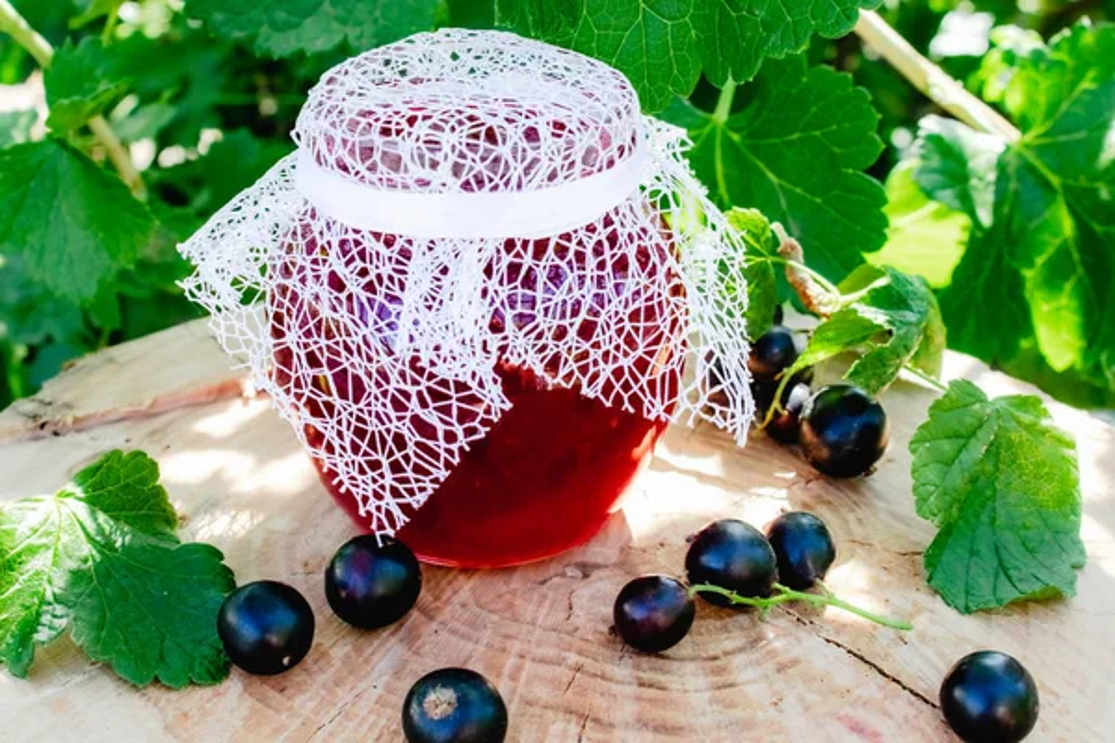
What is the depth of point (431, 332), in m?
0.293
